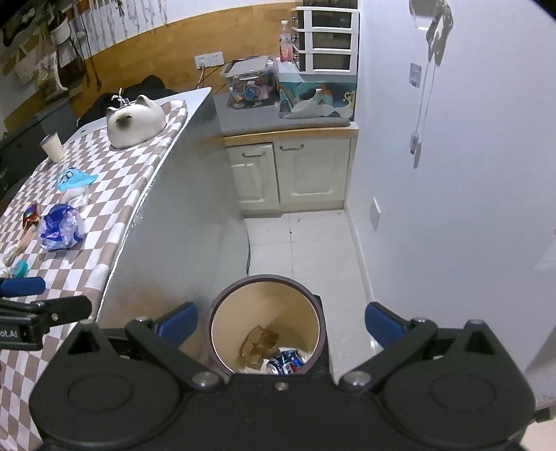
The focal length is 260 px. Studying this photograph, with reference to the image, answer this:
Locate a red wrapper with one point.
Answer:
[30, 213]

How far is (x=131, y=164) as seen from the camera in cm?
49.9

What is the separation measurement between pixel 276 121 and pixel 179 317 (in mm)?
1064

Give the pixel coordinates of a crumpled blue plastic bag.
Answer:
(59, 227)

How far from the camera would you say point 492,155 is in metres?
0.287

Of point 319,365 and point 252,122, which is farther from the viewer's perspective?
point 252,122

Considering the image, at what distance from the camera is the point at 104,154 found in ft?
1.853

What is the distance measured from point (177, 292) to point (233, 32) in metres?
1.412

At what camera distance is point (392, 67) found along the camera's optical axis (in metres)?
0.565

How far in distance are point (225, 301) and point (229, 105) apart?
1.034m

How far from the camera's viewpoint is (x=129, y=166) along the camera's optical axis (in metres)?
0.494

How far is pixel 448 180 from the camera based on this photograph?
16.92 inches

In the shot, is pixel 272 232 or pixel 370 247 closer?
pixel 370 247

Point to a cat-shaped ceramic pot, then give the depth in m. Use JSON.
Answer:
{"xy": [134, 120], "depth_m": 0.521}

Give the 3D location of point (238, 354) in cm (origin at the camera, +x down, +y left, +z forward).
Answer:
(31.0, 12.5, 65.5)

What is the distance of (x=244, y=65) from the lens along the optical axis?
1076mm

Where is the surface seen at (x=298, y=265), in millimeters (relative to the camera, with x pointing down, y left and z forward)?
(113, -65, 1201)

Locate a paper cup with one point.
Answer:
[52, 147]

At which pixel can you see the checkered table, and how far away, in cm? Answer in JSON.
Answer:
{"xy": [115, 194], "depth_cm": 42.7}

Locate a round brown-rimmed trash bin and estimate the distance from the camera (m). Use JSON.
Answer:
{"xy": [315, 305], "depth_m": 0.523}

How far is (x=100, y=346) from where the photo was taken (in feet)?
0.192

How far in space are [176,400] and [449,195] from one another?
541mm

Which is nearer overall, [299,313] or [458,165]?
[458,165]
